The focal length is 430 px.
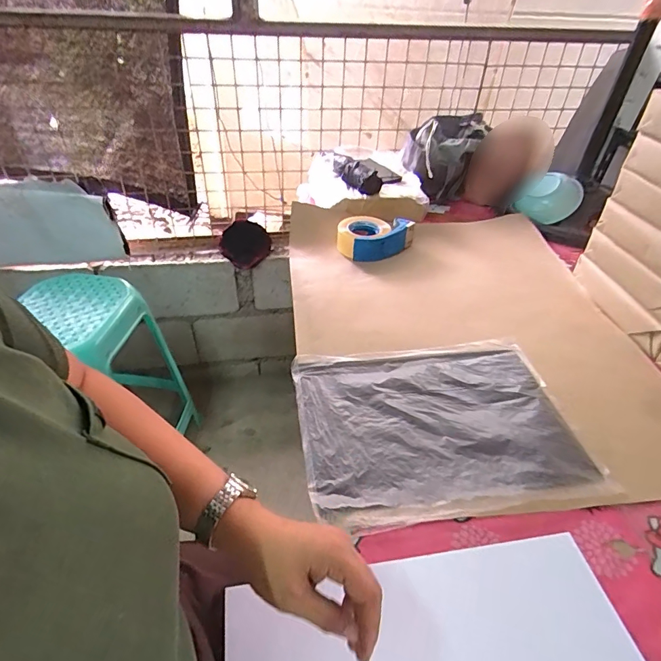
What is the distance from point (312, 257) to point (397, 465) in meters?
0.528

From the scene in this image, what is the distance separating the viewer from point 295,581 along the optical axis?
1.011ft

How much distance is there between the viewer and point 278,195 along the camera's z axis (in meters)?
1.242

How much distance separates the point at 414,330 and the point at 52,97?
101.0 centimetres

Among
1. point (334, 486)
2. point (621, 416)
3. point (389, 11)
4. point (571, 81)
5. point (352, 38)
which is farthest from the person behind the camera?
point (389, 11)

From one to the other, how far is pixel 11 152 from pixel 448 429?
1204 millimetres

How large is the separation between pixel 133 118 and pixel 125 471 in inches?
44.09

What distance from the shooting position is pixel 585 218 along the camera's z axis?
1047mm

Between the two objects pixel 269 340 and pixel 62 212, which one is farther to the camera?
pixel 269 340

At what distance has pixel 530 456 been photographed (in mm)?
565

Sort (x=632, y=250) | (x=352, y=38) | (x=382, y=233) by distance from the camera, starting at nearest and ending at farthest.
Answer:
(x=632, y=250) → (x=382, y=233) → (x=352, y=38)

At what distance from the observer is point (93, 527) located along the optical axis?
0.202 metres

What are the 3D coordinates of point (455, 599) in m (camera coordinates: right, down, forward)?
(0.125, 0.268, 0.426)

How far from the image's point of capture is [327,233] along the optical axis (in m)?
0.987

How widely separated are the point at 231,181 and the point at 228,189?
0.079ft

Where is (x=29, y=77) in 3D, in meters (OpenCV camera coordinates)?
(-0.689, -0.579, 0.977)

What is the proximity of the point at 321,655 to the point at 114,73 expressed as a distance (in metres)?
1.230

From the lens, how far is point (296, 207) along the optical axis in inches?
39.72

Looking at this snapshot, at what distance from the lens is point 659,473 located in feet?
1.834

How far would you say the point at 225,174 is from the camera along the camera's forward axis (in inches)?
47.06

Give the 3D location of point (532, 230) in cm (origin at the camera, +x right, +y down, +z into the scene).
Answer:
(49.5, -24.5, 104.6)

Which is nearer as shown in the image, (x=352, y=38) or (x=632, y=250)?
(x=632, y=250)

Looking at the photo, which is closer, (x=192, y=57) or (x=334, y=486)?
(x=334, y=486)
